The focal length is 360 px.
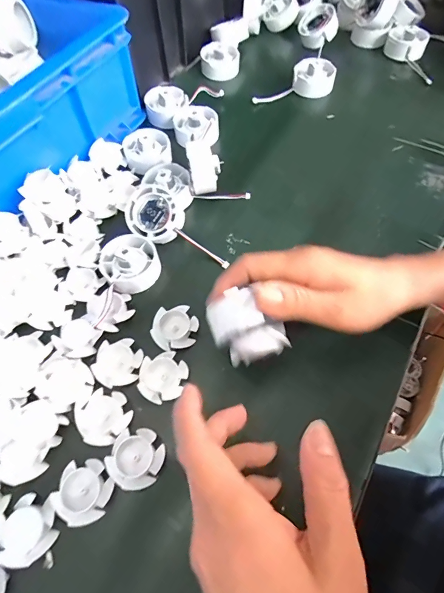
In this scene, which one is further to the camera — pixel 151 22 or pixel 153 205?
pixel 151 22

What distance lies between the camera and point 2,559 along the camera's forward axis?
235 mm

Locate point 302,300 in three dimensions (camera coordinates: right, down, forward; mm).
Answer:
(51, 2, 224)

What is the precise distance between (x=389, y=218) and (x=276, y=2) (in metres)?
0.418

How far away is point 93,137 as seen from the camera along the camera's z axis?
406 mm

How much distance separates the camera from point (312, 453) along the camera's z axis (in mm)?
174

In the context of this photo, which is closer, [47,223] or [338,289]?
[338,289]

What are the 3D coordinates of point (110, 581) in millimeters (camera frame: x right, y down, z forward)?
(-92, 235, 295)

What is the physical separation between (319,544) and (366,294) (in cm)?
14.3

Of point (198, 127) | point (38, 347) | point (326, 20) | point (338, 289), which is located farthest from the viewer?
point (326, 20)

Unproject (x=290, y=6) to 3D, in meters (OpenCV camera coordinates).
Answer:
(0.106, -0.450, 0.554)

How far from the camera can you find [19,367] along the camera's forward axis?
299mm

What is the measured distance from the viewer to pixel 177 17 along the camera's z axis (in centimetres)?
46.3

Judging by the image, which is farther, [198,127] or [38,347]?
[198,127]

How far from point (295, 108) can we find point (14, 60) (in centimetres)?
35.1

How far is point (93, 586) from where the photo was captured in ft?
0.949

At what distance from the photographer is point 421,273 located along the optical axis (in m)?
0.251

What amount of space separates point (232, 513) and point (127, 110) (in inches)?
17.74

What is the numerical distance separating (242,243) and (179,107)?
0.228 m

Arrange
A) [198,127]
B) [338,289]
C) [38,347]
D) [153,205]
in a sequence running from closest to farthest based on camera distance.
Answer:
[338,289] → [38,347] → [153,205] → [198,127]

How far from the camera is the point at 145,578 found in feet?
0.989

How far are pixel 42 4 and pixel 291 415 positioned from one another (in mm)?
518

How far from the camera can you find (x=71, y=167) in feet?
1.285
